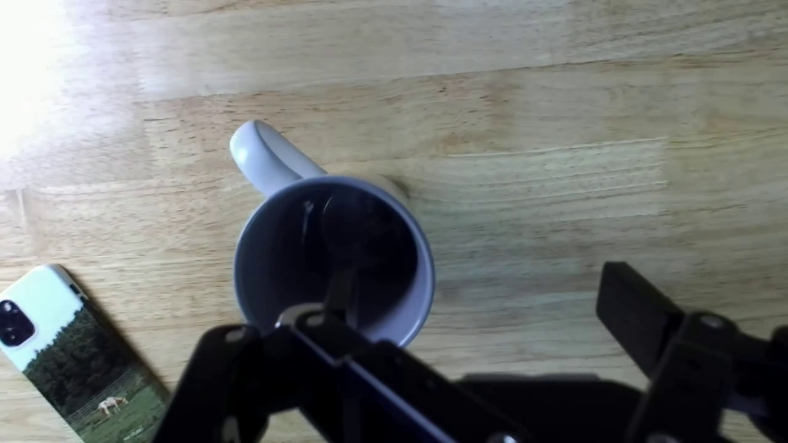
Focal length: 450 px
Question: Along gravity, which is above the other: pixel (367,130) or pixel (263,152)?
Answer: Pixel (263,152)

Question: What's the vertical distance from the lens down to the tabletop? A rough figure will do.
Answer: 31 centimeters

